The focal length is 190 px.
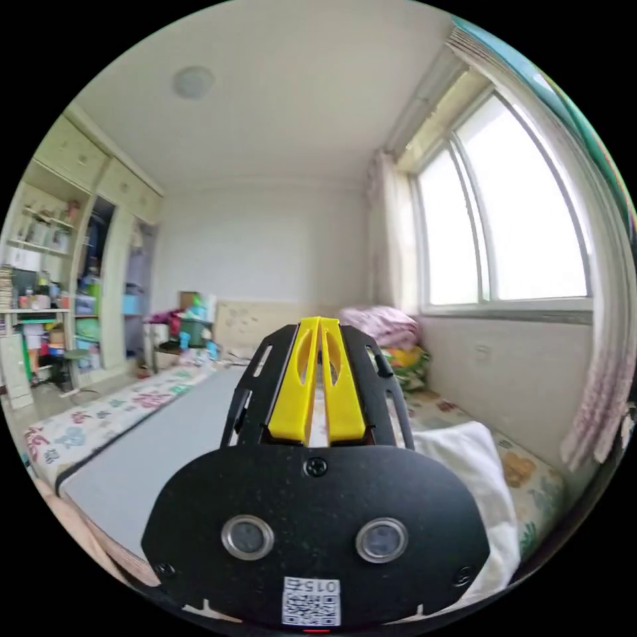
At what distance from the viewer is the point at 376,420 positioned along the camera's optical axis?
63 millimetres

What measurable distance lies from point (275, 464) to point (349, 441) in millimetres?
27

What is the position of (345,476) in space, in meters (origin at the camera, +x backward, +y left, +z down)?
(-0.042, -0.007, 0.041)

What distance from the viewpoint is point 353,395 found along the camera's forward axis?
2.85 inches

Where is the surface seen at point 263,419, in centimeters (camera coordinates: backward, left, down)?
(-6.3, 2.1, 3.5)

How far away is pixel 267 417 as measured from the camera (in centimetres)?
6.5

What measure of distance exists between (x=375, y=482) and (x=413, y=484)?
0.011 m

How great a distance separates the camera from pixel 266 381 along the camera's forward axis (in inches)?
3.06

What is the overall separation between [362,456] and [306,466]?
0.055 feet

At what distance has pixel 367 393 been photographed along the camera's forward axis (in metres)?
0.072

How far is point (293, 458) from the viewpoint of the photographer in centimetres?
4.6

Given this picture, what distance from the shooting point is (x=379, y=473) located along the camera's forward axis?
0.042 metres

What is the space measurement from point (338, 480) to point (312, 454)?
0.036 ft

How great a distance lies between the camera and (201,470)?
4.0 centimetres

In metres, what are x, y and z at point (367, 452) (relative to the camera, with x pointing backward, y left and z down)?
(-0.048, -0.015, 0.038)

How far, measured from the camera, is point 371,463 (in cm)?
4.4
